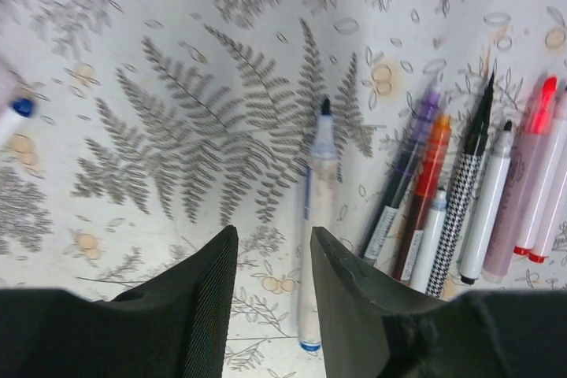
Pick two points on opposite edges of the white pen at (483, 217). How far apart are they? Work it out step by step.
Actual size ≈ 8.7 cm
Edge pixels: (465, 283), (510, 121)
Apparent size = √((510 - 465)² + (283 - 121)²) = 168 px
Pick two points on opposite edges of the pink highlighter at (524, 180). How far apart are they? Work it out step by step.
Actual size ≈ 1.4 cm
Edge pixels: (508, 175), (534, 183)
Apparent size = √((534 - 508)² + (183 - 175)²) = 27 px
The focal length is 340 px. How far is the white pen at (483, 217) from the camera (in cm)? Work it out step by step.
Distance from the camera = focal length · actual size / apparent size = 340 · 8.7 / 168 = 17.6 cm
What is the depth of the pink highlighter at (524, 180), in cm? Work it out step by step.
Distance from the camera = focal length · actual size / apparent size = 340 · 1.4 / 27 = 17.6 cm
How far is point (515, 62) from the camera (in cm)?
15.6
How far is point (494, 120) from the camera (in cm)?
16.4
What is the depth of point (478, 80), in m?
0.158
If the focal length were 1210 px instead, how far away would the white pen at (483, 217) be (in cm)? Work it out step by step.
Distance from the camera = focal length · actual size / apparent size = 1210 · 8.7 / 168 = 62.7 cm
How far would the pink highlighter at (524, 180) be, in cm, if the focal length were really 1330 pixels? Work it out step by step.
Distance from the camera = focal length · actual size / apparent size = 1330 · 1.4 / 27 = 69.0 cm
